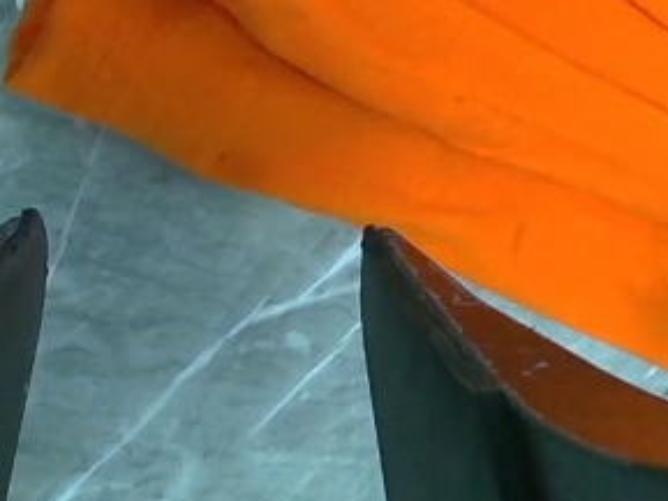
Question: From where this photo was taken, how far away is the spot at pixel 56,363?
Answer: Around 0.230 m.

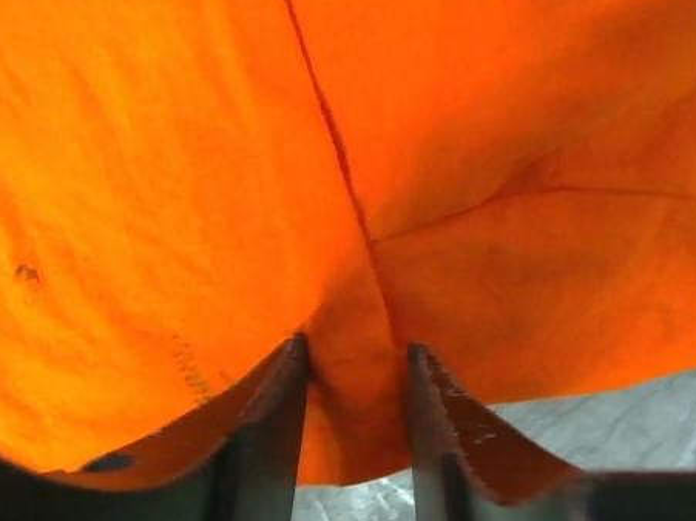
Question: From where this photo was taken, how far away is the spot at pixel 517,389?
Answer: Around 0.152 m.

